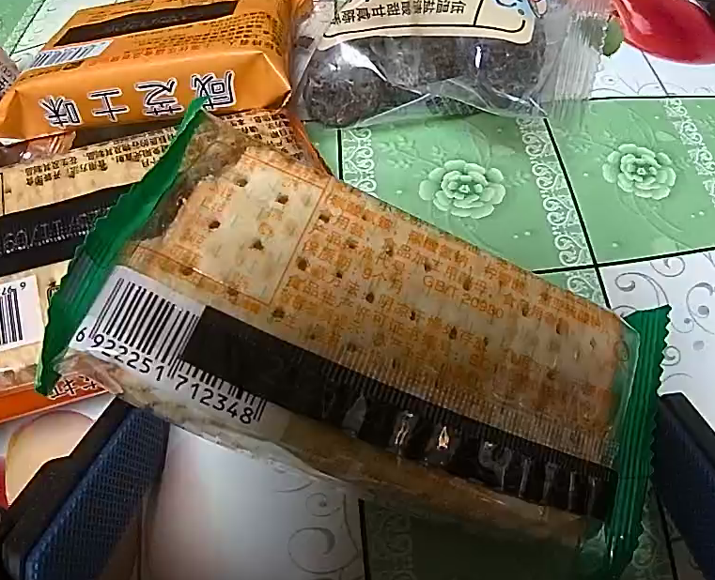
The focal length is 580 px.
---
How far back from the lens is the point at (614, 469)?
About 9.5 cm from the camera.
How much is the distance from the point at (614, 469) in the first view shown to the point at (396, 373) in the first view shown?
approx 4.5 cm
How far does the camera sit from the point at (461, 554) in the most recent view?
Close to 10.4 cm.
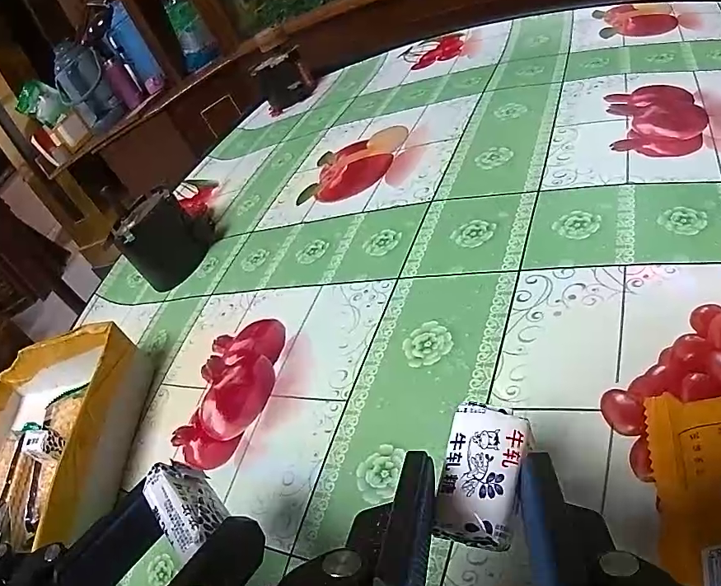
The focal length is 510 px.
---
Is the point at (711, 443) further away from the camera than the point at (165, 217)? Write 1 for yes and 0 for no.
0
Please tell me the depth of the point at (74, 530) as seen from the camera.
20.4 cm, roughly.
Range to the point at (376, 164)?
Close to 34.7 cm.
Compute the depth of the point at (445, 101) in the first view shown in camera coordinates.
The depth is 16.4 cm.
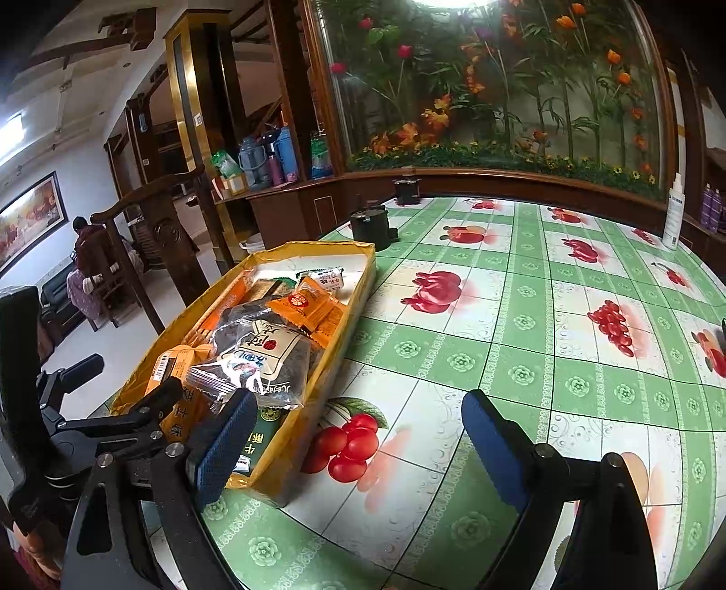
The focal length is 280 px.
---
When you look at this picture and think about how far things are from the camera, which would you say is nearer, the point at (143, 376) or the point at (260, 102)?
It's the point at (143, 376).
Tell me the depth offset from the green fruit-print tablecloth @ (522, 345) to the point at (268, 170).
Approximately 130.2 cm.
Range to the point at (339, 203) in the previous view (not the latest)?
Approximately 33.1 cm.
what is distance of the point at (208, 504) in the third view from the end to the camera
Approximately 11.2 cm.
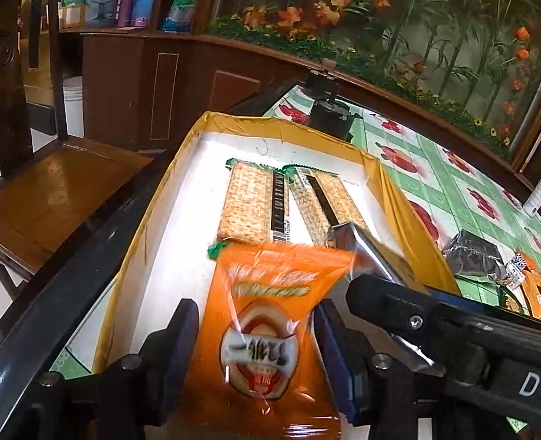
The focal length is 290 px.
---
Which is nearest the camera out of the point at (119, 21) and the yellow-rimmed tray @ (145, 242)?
The yellow-rimmed tray @ (145, 242) is nearer.
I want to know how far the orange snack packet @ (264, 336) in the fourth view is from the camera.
It's roughly 10.3 cm from the lens.
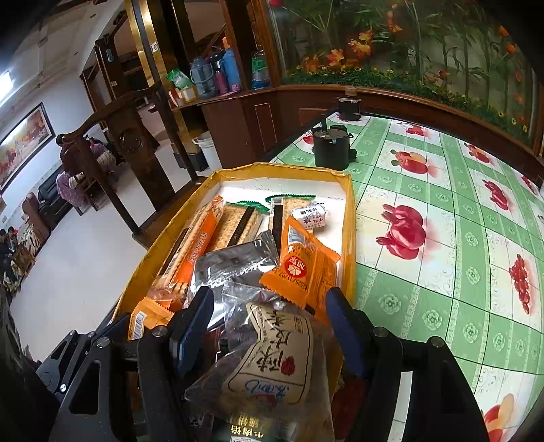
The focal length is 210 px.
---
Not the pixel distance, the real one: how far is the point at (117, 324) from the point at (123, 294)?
The distance is about 3.8 cm.
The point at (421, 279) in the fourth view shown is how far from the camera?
It's roughly 19.3 cm from the lens.
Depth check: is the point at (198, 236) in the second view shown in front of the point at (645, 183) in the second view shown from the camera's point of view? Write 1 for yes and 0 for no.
0
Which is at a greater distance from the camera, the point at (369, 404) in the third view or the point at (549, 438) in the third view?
That would be the point at (369, 404) in the third view.
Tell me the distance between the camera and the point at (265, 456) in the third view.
The depth is 12.5 cm.
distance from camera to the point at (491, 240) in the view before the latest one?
34.8 cm from the camera.
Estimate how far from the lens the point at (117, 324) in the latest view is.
Looks like 13.3 cm.
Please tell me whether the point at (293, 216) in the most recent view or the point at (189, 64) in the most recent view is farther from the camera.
The farther one is the point at (189, 64) in the most recent view.
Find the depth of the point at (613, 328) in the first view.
Its depth is about 10.5 cm.
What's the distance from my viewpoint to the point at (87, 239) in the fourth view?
Depth: 16.0 cm.
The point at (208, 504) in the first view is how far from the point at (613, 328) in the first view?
8.9 cm or so.
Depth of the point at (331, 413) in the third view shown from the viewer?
Somewhere near 19.9 cm.
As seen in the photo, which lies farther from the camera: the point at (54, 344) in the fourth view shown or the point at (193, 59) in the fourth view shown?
The more distant is the point at (193, 59) in the fourth view shown.
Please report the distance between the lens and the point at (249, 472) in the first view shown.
Its depth is about 11.5 cm.
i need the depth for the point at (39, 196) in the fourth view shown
The camera is 50.6 cm from the point at (39, 196) in the fourth view shown.
